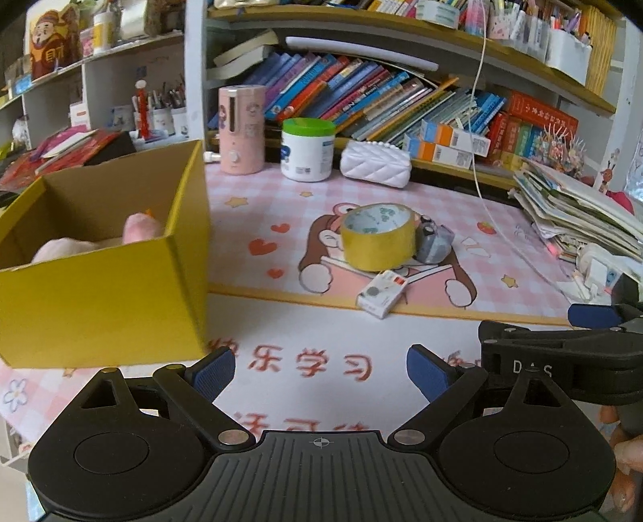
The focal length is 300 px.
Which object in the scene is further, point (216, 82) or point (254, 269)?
point (216, 82)

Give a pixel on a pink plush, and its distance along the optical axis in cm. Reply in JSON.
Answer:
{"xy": [136, 231], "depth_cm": 26.2}

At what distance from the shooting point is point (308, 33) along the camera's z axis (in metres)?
0.493

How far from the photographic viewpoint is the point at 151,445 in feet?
0.166

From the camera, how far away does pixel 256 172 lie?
52.8 centimetres

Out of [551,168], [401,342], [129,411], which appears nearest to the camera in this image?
[129,411]

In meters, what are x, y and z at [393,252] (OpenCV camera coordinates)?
(0.074, -0.025, 0.309)

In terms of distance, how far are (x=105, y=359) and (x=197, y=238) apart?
0.448 ft

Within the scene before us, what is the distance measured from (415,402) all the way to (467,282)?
0.184 meters

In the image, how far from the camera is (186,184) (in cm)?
20.8

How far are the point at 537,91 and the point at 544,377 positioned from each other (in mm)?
939

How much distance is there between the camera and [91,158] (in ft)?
1.554

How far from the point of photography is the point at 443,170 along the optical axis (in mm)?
562

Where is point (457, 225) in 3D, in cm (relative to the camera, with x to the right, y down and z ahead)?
(21.5, -8.2, 44.5)

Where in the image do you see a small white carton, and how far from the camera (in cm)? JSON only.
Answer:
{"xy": [382, 292], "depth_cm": 28.8}

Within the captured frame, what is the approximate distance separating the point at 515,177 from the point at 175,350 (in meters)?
0.655

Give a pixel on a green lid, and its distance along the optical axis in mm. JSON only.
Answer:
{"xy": [308, 127], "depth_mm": 450}

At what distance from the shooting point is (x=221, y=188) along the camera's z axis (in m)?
0.470

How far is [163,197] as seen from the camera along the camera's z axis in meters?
0.332

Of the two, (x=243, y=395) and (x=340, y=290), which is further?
(x=340, y=290)

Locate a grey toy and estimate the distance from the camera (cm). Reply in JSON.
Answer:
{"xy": [434, 243], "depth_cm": 33.1}

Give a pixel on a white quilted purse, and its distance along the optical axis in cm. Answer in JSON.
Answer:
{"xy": [375, 164], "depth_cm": 49.0}

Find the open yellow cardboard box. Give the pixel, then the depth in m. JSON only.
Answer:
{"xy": [100, 297], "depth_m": 0.158}
